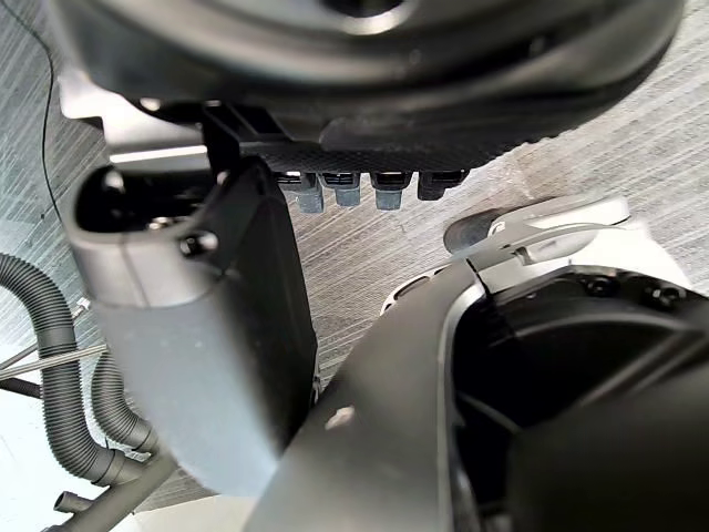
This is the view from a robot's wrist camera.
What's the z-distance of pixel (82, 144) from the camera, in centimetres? 87.4cm
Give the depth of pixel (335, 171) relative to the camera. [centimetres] 9.5cm
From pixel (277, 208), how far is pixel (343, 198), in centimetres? 8.4cm
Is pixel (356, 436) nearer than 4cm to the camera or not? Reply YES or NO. NO
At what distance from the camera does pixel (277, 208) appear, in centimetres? 6.4cm
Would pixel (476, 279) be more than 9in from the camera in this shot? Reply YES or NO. NO
